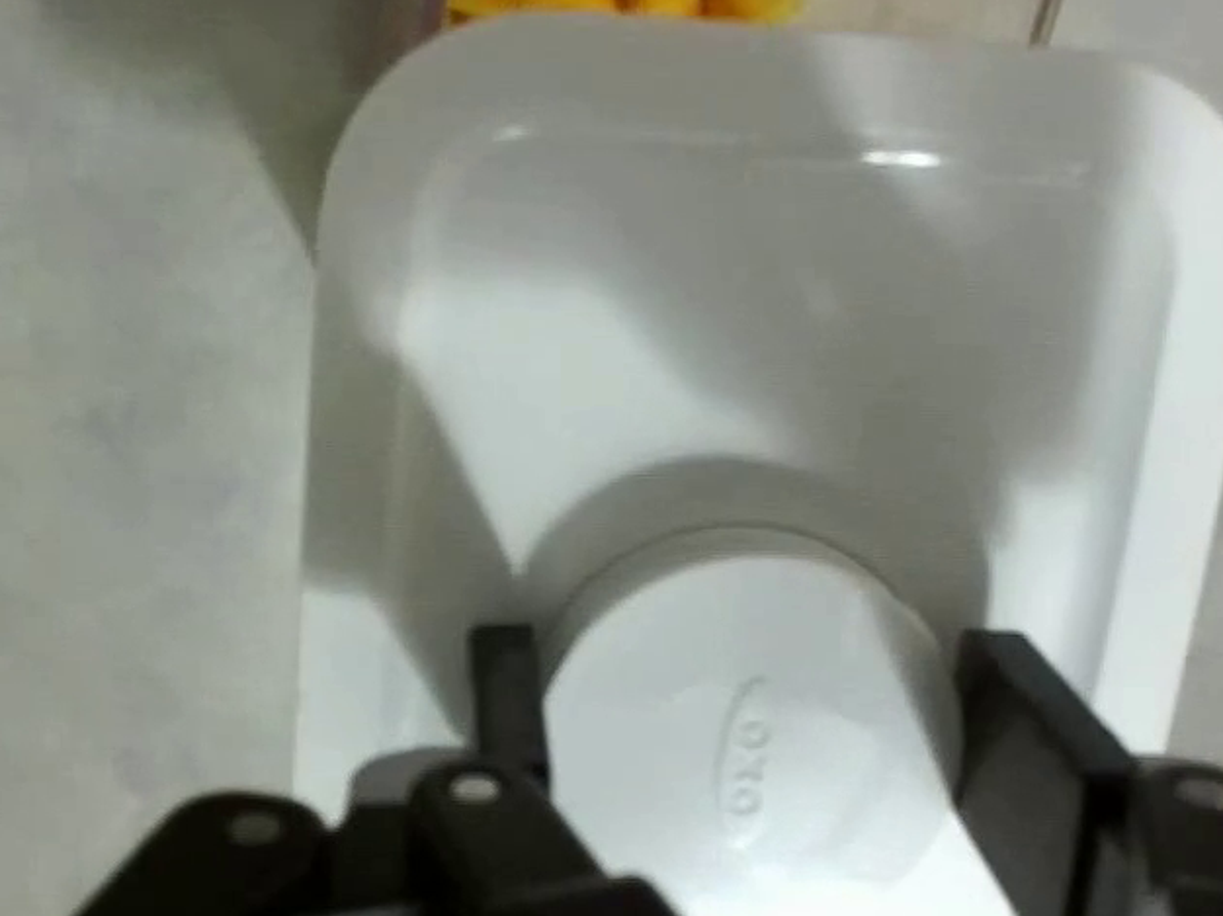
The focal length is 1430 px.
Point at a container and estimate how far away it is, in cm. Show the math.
Pixel: (788, 295)
Opposite edges: (307, 483), (1204, 562)
Size in the image = sqrt((1204 - 307)**2 + (562 - 483)**2) = 900 px
Physical size ~ 10.3 cm
Depth = focal length * physical size / size in the image = 1430 * 10.3 / 900 = 16.4 cm
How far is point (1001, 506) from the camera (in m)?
0.17
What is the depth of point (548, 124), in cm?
14.7
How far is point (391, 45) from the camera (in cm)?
36.2
